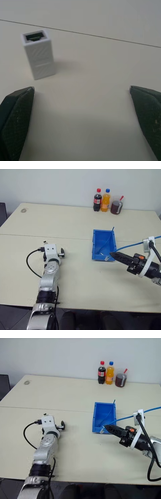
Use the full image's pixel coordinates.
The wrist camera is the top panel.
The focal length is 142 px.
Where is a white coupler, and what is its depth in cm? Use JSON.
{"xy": [38, 54], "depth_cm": 9.5}
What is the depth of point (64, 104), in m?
0.099
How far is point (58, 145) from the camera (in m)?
0.082
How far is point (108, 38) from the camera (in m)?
0.146
